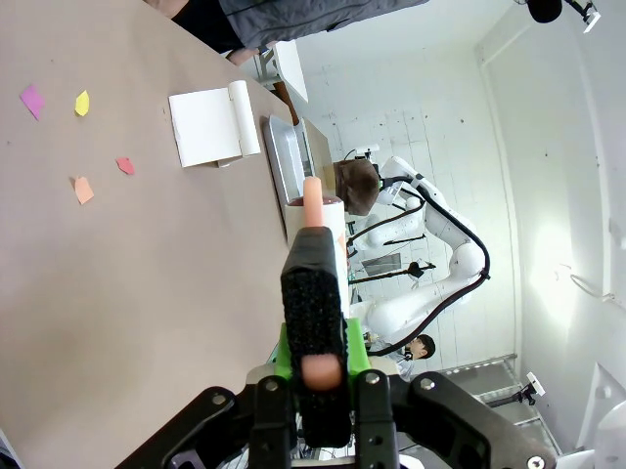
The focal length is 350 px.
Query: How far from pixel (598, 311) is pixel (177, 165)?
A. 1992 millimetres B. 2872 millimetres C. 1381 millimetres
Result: B
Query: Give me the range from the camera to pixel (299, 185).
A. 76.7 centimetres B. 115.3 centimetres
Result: B
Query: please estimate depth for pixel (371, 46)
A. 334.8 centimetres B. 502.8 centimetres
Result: A
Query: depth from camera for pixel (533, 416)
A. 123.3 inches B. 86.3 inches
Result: A
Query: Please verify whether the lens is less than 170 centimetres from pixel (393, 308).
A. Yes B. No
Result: A
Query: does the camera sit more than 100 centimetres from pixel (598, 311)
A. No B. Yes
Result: B
